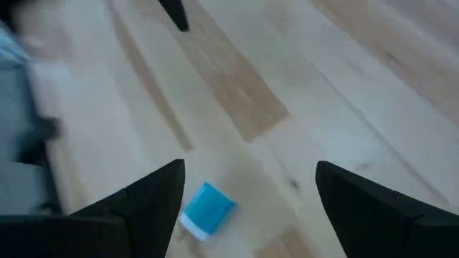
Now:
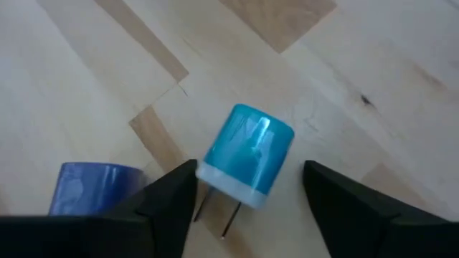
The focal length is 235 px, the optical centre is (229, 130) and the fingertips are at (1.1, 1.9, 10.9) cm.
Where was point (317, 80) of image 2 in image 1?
[267, 166]
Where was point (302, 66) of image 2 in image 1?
[259, 154]
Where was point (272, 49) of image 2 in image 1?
[242, 139]
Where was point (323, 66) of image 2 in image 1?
[272, 157]
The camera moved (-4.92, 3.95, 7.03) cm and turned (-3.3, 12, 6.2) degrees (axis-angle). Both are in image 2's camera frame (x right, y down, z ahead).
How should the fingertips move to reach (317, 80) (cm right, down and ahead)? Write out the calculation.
Same point in image 1: (267, 166)
Lens distortion: small
Without the rotation = (267, 166) rotated by (3.3, -12, -6.2) degrees = (220, 150)
Disparity in x = 220 - 317 = -97 px
Pixels from centre = 220 - 229 = -9 px
Depth = (focal length * move right - pixels from centre * move ahead) / disparity = (235 * (-4.92) - (-9) * 7.03) / (-97) = (-1156.2 - (-63.27)) / (-97) = -1092.93 / (-97) = 11.3 cm
Right of the camera = (x - centre x) * depth / focal length = (317 - 229) * 11.3 / 235 = 4.2 cm
Down from the camera = (y - centre y) * depth / focal length = (80 - 130) * 11.3 / 235 = -2.4 cm
From the fingertips = (right, down, depth) - fingertips = (4.2, -2.4, 11.3) - (1.1, 1.9, 10.9) = (3.1, -4.3, 0.4) cm
Would closing now pinch that exact spot? no
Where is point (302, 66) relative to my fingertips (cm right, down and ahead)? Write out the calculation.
Same point in image 1: (259, 154)
Lens distortion: small
Without the rotation = (259, 154) rotated by (3.3, -12, -6.2) degrees = (211, 140)
Disparity in x = 211 - 302 = -91 px
Pixels from centre = 211 - 229 = -18 px
Depth = (focal length * move right - pixels from centre * move ahead) / disparity = (235 * (-4.92) - (-18) * 7.03) / (-91) = (-1156.2 - (-126.54)) / (-91) = -1029.66 / (-91) = 11.3 cm
Right of the camera = (x - centre x) * depth / focal length = (302 - 229) * 11.3 / 235 = 3.5 cm
Down from the camera = (y - centre y) * depth / focal length = (66 - 130) * 11.3 / 235 = -3.1 cm
From the fingertips = (right, down, depth) - fingertips = (3.5, -3.1, 11.3) - (1.1, 1.9, 10.9) = (2.4, -5.0, 0.4) cm
Would closing now pinch that exact spot? no
